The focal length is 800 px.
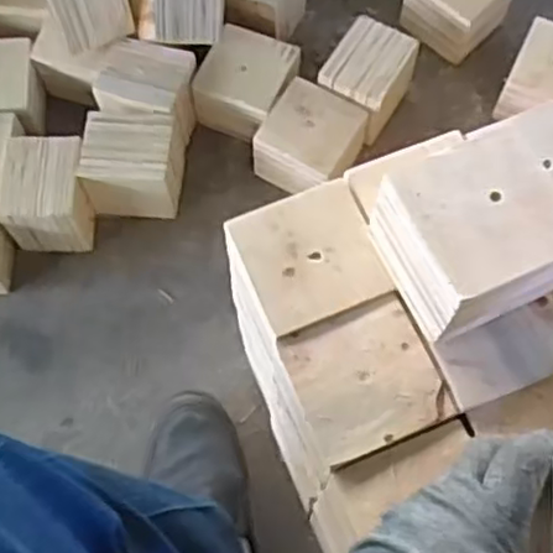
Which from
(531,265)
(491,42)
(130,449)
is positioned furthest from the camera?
(491,42)

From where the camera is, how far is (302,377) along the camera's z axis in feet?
1.69

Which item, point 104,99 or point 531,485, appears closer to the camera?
point 531,485

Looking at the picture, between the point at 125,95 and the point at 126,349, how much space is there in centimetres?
27.8

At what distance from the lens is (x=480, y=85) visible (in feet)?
3.21

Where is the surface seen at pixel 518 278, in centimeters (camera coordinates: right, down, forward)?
(13.8, 0.2, 45.8)

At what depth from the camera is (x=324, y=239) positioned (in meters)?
0.56

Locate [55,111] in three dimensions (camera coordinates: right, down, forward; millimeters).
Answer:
(-274, -203, 1001)

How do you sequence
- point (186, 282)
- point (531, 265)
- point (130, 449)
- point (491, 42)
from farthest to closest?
point (491, 42)
point (186, 282)
point (130, 449)
point (531, 265)

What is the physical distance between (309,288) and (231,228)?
0.07m

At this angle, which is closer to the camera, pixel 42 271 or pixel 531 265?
pixel 531 265

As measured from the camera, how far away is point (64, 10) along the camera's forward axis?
0.85 meters

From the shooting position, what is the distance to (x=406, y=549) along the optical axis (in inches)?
14.95

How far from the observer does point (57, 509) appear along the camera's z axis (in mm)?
369

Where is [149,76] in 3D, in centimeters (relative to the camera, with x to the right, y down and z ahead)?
(-14.0, -21.9, 89.0)

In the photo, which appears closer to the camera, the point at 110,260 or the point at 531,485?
the point at 531,485

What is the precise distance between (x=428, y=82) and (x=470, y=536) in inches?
27.89

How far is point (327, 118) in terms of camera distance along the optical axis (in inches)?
34.15

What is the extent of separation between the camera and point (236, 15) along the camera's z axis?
93.1 centimetres

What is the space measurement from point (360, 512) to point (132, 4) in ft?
2.14

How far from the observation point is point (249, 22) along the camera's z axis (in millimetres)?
939

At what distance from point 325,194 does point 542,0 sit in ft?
1.96

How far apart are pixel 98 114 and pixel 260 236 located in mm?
406
